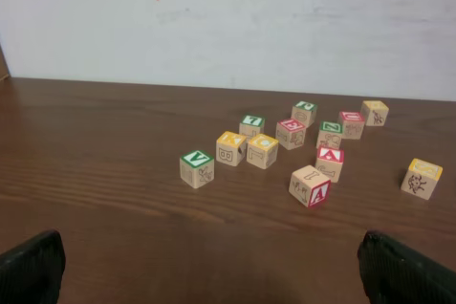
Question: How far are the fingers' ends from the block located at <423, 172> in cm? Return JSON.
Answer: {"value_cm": 34.3}

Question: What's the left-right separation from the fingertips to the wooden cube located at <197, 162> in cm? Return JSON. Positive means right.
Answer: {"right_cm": -1.3}

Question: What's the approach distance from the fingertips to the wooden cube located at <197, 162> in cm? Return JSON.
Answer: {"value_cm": 23.7}

